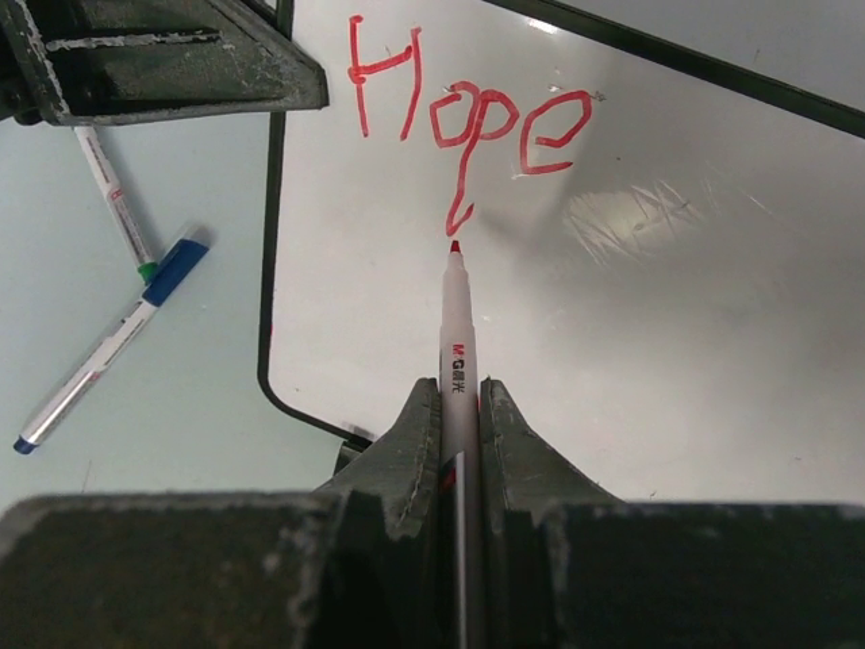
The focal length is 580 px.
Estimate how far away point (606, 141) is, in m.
0.179
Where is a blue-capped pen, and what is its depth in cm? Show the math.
Pixel: (189, 250)
Opposite edges: (18, 452), (197, 240)
Size in the image = sqrt((197 - 18)^2 + (452 - 240)^2) = 277 px
True size ≈ 14.3 cm
Depth = focal length * true size / size in the image = 580 * 14.3 / 277 = 29.9 cm
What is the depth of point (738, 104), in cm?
16.3
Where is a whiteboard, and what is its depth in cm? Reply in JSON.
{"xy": [754, 284], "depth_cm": 19.2}
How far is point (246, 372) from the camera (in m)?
0.315
